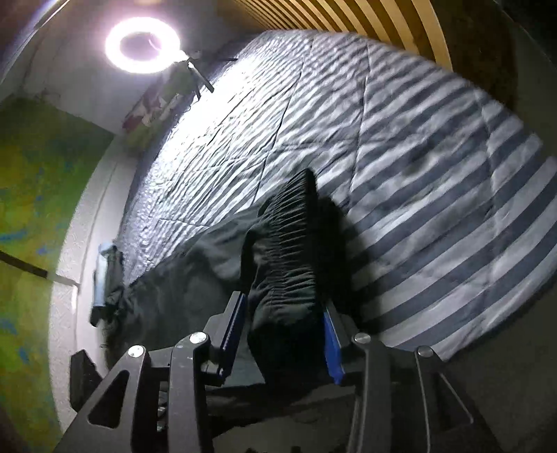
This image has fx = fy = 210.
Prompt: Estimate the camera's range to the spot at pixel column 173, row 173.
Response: 49.4 cm

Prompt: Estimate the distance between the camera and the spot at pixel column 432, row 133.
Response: 12.8 cm

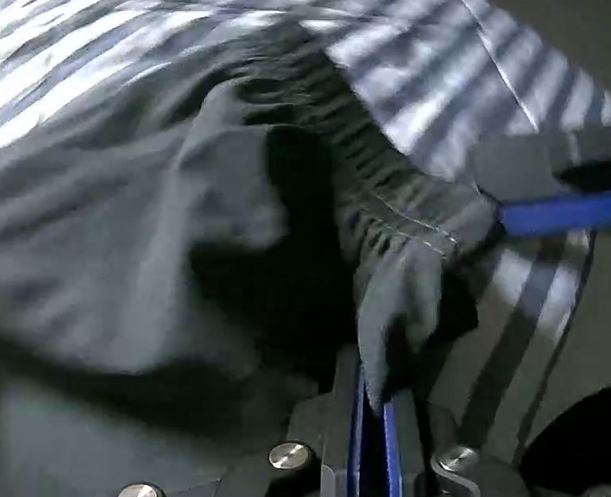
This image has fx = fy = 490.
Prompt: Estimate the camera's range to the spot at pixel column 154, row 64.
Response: 18.1 cm

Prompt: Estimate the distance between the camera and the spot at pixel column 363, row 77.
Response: 21.5 cm

